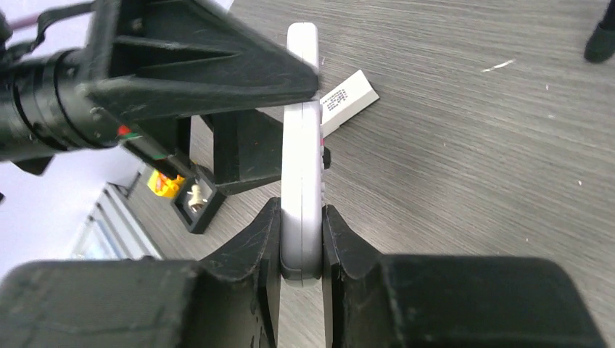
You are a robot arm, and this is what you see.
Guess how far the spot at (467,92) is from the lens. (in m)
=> 0.277 m
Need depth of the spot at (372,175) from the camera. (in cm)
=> 30.5 cm
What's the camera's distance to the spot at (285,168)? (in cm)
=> 13.1 cm
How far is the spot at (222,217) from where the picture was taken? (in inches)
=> 15.8 in
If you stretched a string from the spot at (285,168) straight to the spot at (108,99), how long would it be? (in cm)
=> 7.1 cm
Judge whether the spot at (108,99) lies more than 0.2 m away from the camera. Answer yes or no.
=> no
